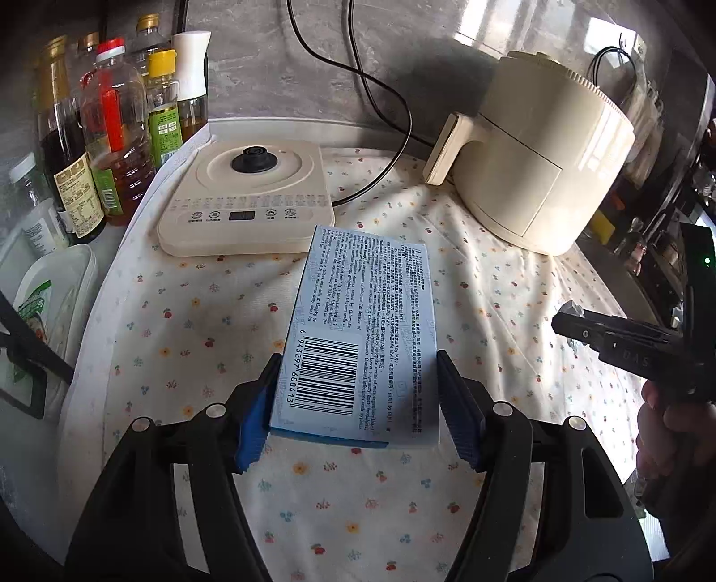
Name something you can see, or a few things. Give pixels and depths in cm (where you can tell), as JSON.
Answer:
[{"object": "bottles", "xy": [103, 126]}, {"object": "blue carton", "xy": [358, 340], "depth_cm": 11.1}]

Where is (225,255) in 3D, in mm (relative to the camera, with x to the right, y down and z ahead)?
(-117, -28, 224)

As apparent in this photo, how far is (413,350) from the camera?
114mm

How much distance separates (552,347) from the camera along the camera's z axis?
9.14 inches

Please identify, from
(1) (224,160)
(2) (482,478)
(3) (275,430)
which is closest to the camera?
(3) (275,430)

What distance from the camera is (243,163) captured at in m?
0.282

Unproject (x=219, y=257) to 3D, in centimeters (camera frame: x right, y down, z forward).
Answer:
(-12.2, -2.6, 22.1)

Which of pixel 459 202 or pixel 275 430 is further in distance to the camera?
pixel 459 202

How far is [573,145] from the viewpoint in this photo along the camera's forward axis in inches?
8.18

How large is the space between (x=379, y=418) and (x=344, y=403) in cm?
1.4

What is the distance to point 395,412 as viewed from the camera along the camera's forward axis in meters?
0.094

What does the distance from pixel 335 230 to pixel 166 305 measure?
15.2 cm

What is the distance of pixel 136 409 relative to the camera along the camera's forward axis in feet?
0.412

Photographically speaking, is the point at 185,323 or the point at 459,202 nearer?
the point at 185,323

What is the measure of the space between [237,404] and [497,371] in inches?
7.94

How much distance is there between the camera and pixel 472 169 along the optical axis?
0.339m

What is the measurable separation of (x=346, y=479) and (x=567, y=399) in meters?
0.219

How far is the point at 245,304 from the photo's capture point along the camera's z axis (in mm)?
199
